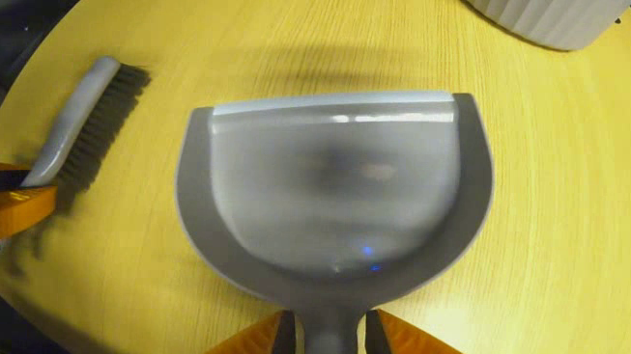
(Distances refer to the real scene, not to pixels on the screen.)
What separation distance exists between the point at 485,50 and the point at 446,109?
0.400 feet

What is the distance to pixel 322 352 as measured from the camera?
121mm

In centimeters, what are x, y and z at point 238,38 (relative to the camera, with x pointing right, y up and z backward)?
(-8.0, 16.2, -28.2)

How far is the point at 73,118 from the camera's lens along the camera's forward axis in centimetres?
20.9

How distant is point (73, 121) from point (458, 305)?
35.4cm

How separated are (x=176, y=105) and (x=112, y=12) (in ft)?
1.019

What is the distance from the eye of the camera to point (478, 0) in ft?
0.814

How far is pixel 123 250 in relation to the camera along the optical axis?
0.228m

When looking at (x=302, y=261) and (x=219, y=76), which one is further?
(x=219, y=76)

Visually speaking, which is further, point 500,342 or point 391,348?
point 500,342

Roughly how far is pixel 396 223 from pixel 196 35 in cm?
29.9

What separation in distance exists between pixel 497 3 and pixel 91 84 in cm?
41.0

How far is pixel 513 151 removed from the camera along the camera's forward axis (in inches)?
8.37

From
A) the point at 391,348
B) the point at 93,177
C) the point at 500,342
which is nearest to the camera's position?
the point at 391,348

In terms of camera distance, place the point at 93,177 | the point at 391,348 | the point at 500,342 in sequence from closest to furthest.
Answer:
the point at 391,348 → the point at 500,342 → the point at 93,177

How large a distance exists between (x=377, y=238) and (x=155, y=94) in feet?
0.849

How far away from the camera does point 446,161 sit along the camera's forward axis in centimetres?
19.7

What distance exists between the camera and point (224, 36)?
0.285 m

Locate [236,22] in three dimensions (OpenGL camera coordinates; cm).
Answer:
(-8.7, 19.1, -29.0)

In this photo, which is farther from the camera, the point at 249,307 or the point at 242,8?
the point at 242,8

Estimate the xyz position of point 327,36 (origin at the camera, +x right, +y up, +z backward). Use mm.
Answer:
(10, 154, -269)

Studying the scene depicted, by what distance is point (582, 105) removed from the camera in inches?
8.43

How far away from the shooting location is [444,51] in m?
0.250
